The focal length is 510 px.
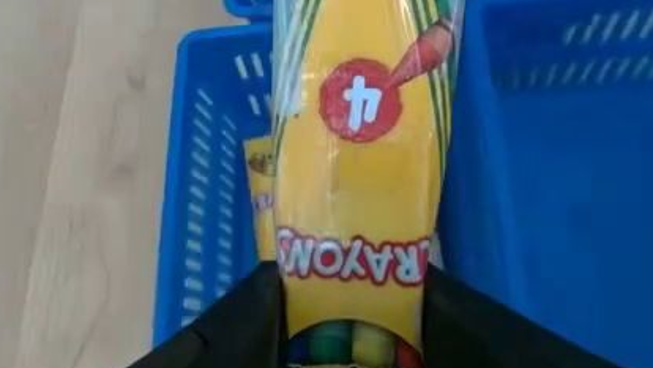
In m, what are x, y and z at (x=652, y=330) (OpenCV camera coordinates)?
(0.119, 0.054, 0.194)

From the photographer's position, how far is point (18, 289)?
225 mm

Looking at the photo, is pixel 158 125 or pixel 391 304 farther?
pixel 158 125

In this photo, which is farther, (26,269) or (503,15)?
(26,269)

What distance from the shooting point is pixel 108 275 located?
0.731ft

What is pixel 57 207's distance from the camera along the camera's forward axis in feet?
0.777

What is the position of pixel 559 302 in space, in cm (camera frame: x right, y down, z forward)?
(8.8, 4.5, 20.0)

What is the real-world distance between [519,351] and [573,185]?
0.543ft

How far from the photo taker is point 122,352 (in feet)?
0.690

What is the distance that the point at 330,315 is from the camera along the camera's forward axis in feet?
0.289

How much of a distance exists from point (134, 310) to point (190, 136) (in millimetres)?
85

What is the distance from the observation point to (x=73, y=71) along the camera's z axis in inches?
10.35

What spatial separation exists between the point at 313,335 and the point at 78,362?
16.8 cm

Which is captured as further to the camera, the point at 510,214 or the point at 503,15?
the point at 503,15

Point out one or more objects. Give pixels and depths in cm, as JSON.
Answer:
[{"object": "yellow-orange crayon packet", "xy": [360, 106], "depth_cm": 8.7}]

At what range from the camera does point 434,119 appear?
87mm

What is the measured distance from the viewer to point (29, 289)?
224 millimetres

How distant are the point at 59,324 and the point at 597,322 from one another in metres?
0.220
